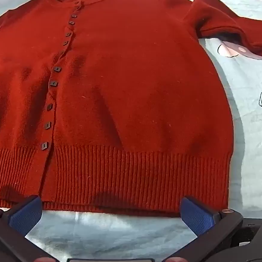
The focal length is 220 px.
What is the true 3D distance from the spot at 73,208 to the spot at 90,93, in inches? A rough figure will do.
5 inches
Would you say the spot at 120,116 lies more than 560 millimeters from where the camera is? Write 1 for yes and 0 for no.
0
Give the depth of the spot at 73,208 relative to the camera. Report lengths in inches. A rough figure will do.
8 inches
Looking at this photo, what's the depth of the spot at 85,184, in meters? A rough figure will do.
0.21 meters
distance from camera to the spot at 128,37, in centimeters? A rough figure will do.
33 centimeters
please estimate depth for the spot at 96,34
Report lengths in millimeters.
346 millimeters
